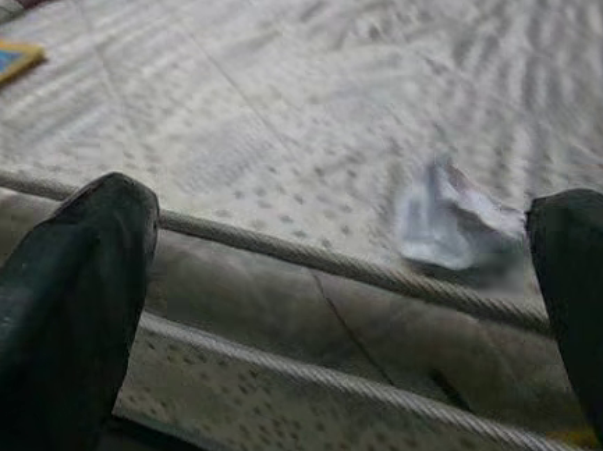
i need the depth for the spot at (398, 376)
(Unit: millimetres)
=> 322 mm
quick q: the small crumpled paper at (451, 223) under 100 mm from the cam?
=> nope
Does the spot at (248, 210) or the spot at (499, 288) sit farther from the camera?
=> the spot at (248, 210)
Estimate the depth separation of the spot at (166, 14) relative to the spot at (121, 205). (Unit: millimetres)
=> 578 mm
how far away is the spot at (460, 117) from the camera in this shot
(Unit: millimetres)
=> 449 mm
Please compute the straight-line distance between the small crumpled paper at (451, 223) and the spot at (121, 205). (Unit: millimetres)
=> 244 mm
